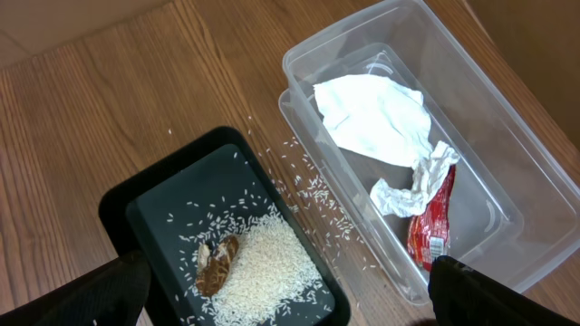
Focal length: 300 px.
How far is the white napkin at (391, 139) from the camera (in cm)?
39.3
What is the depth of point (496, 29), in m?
0.465
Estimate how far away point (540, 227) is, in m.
0.340
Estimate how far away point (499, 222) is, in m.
0.380
